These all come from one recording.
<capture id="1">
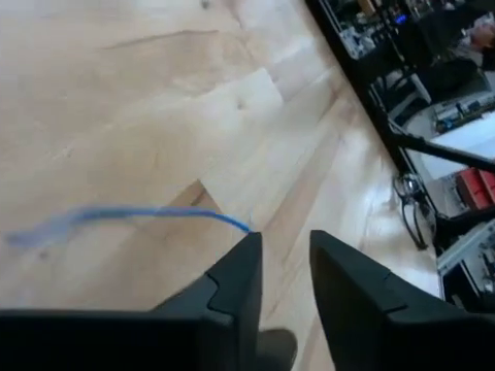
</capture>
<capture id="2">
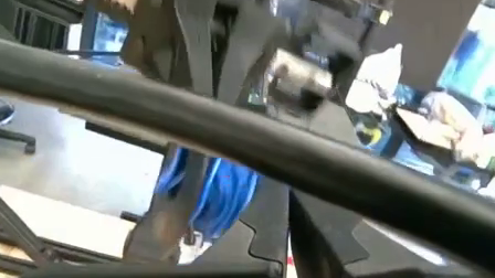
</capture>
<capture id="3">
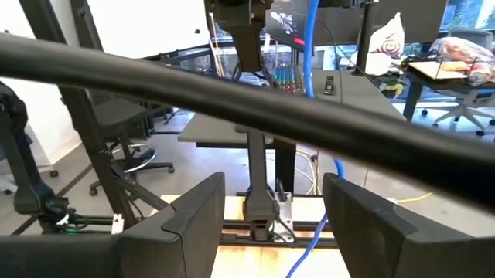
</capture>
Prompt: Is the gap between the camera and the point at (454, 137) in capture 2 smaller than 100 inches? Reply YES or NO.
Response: YES

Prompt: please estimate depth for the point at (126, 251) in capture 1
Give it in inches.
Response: ~5.9 inches

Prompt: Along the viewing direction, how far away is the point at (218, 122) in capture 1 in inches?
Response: ~9.5 inches

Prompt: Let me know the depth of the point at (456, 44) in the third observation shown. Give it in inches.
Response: ~71.8 inches

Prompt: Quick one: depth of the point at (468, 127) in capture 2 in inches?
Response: ~78.2 inches

